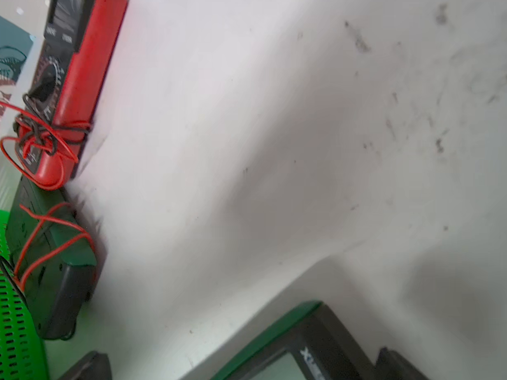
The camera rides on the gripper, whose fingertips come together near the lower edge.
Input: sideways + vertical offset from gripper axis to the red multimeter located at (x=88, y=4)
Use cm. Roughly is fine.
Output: 13 cm to the left, then 13 cm up
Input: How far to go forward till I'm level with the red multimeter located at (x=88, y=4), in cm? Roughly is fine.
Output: 22 cm
